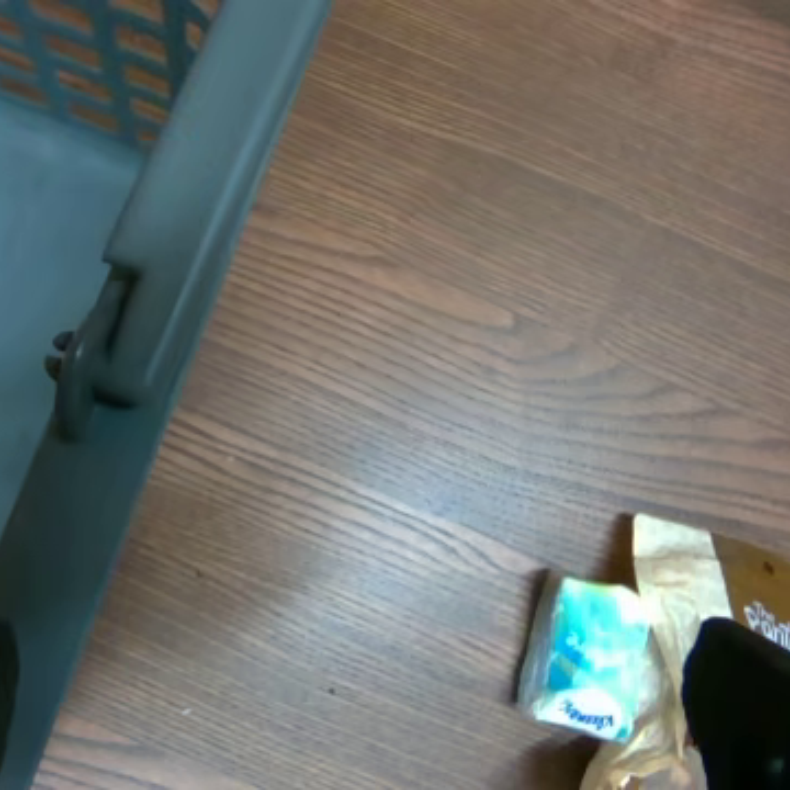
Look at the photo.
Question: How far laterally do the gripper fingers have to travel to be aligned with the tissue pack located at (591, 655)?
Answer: Right 12.3 centimeters.

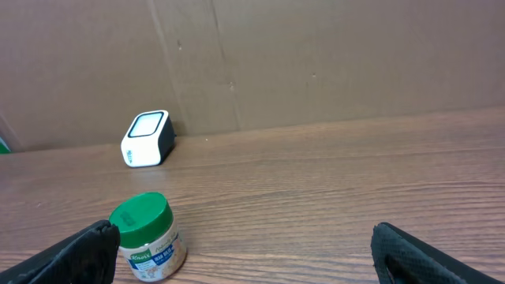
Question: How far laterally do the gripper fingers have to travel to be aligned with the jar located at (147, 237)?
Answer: Left 10.8 centimeters.

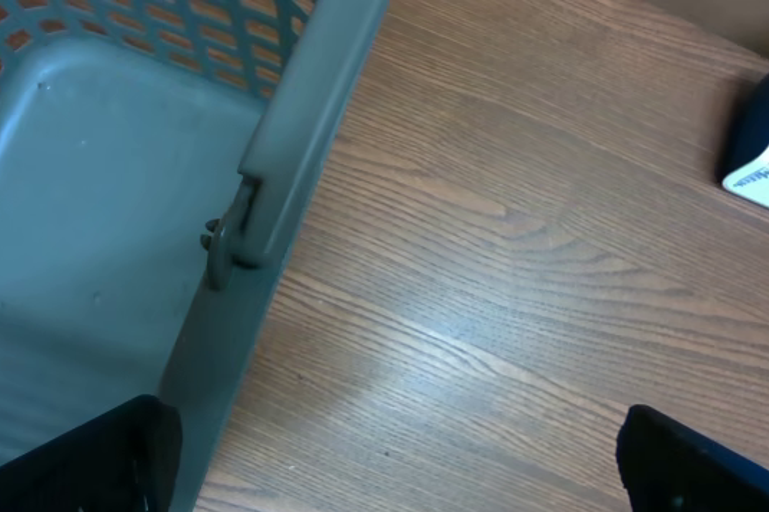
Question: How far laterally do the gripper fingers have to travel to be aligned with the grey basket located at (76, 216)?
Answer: Left 24.5 centimeters.

